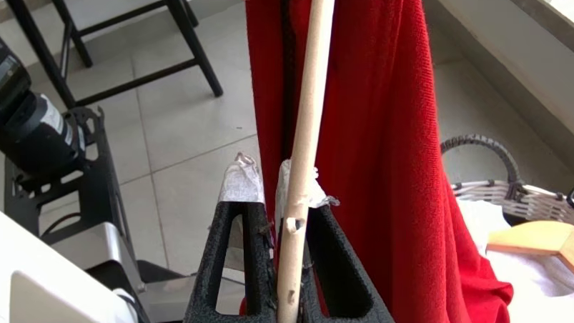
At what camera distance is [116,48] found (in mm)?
1562

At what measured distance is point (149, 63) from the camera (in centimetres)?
146.9

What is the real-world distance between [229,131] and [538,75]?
69.6 centimetres

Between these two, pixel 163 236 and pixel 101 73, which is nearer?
pixel 163 236

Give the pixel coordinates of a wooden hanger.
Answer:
(556, 244)

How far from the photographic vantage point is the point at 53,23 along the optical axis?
1.400 m

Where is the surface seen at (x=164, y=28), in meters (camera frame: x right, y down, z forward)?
(-0.420, -0.453, 1.569)

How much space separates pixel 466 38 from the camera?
3.946ft

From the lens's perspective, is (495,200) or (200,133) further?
(200,133)

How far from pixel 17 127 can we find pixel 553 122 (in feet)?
3.185

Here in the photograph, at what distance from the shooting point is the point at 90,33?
5.016 feet

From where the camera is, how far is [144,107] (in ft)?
4.462

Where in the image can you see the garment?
[384,146]

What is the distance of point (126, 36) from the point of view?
1.588 meters

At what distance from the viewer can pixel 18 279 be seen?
29.3cm

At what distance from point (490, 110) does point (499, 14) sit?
0.687ft

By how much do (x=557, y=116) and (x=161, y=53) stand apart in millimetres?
1092

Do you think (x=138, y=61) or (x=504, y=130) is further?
(x=138, y=61)

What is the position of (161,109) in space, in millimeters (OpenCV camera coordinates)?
(-370, -152, 1341)
